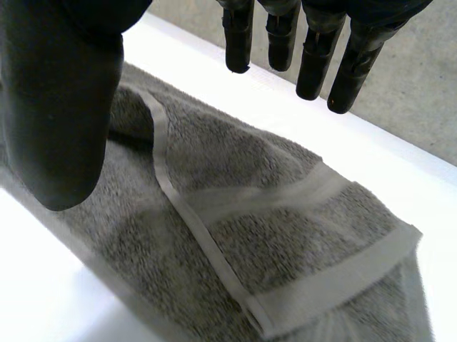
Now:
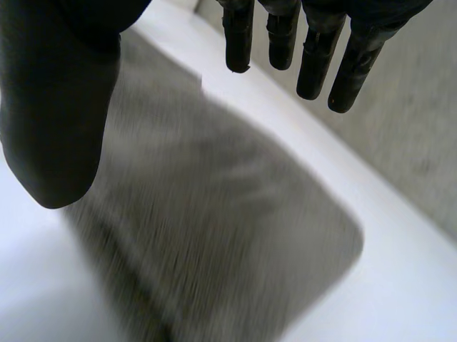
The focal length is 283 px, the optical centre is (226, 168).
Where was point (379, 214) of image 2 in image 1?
[333, 129]
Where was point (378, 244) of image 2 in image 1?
[337, 151]
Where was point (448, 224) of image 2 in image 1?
[393, 123]
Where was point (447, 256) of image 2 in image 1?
[397, 147]
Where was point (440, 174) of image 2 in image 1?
[376, 82]
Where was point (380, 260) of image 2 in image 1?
[342, 162]
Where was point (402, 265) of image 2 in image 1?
[360, 162]
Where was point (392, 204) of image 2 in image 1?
[343, 119]
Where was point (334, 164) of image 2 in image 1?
[285, 99]
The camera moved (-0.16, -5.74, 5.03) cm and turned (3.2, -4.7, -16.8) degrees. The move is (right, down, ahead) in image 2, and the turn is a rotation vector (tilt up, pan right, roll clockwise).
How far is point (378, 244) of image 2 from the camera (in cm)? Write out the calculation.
Same point in image 1: (337, 151)
Lens distortion: small
With the camera's turn undone = (337, 151) rotated by (-3.2, 4.7, 16.8) degrees = (362, 204)
Parallax in y = 204 - 244 = -40 px
Pixels from centre = 204 - 168 = 36 px
Depth = (focal length × move down - pixels from centre × move ahead) / parallax = (283 × (-5.74) - 36 × 5.03) / (-40) = (-1624.42 - 181.08) / (-40) = -1805.5 / (-40) = 45.1 cm
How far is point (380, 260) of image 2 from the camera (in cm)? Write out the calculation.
Same point in image 1: (342, 162)
Lens distortion: small
With the camera's turn undone = (342, 162) rotated by (-3.2, 4.7, 16.8) degrees = (365, 216)
Parallax in y = 216 - 260 = -44 px
Pixels from centre = 216 - 168 = 48 px
Depth = (focal length × move down - pixels from centre × move ahead) / parallax = (283 × (-5.74) - 48 × 5.03) / (-44) = (-1624.42 - 241.44) / (-44) = -1865.86 / (-44) = 42.4 cm
